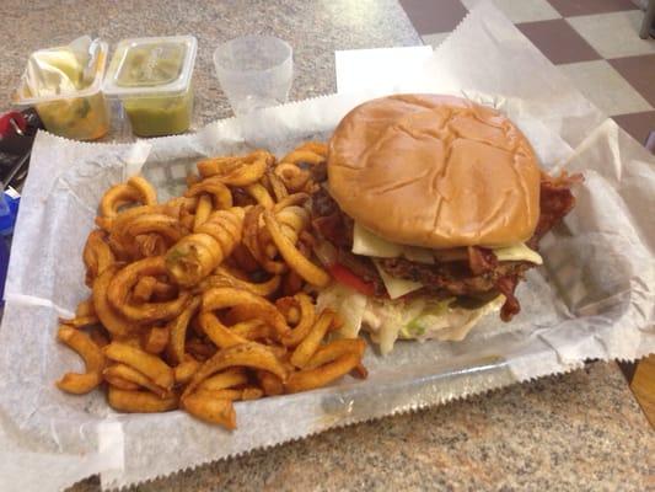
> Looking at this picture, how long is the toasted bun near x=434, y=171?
115 mm
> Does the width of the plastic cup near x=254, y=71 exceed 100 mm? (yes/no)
No
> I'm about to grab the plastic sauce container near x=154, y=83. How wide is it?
62 mm
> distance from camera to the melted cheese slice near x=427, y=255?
495 mm
